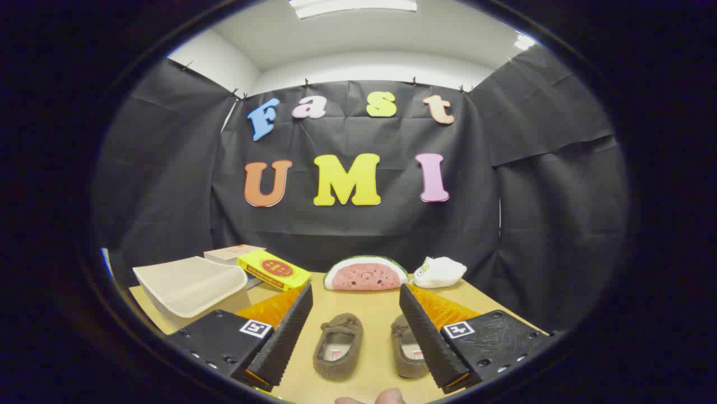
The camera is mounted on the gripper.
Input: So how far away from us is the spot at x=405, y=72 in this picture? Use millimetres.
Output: 1002 mm
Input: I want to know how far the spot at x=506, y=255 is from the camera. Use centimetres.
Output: 67.4 cm
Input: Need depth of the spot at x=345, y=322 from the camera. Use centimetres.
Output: 29.7 cm
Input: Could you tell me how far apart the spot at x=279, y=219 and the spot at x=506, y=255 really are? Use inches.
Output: 48.8 in
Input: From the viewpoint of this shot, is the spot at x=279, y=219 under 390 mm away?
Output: nope
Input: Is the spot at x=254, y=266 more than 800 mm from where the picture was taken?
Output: nope
